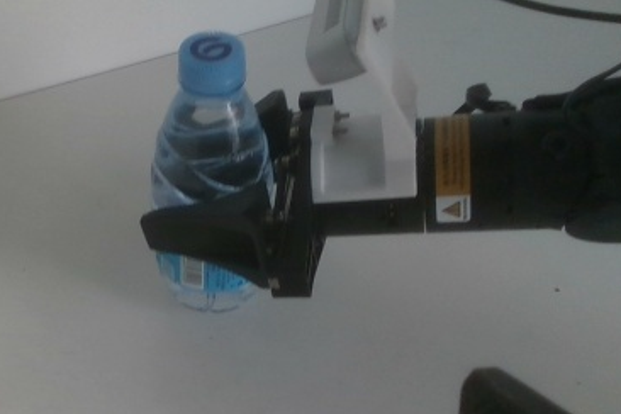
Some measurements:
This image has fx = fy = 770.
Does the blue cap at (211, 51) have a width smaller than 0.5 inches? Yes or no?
No.
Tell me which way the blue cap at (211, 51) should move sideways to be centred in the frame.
right
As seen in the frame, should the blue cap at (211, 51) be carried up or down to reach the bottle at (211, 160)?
down
